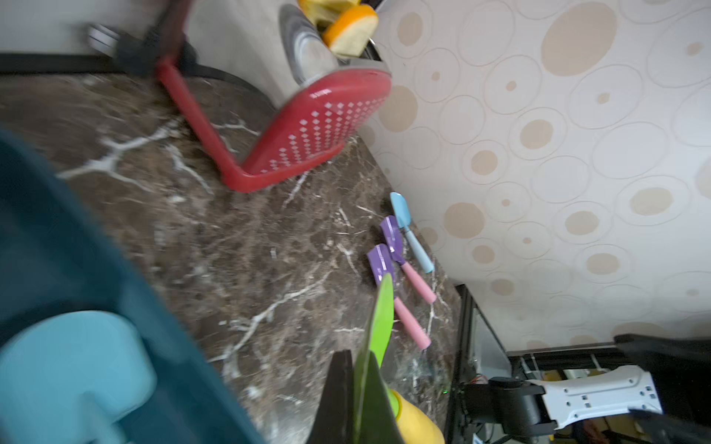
**Question:** Need the closer of pixel <253, 42> and pixel <240, 144> to the camera.
**Answer:** pixel <253, 42>

**Question:** Need the closer of pixel <484, 163> and pixel <87, 197> to the camera.
**Answer:** pixel <87, 197>

**Question:** Need the closer of pixel <553, 75> and pixel <181, 350> to the camera.
**Answer:** pixel <181, 350>

